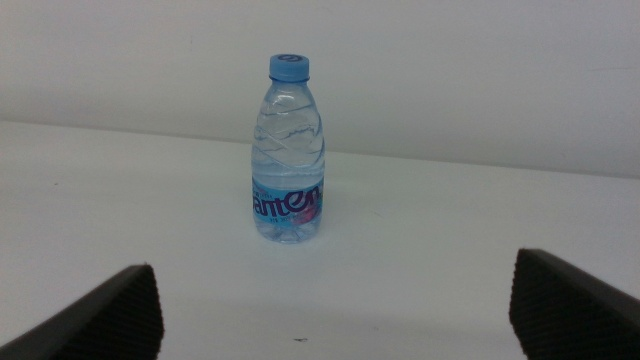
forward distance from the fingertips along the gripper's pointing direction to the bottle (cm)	24.4
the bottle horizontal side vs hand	left
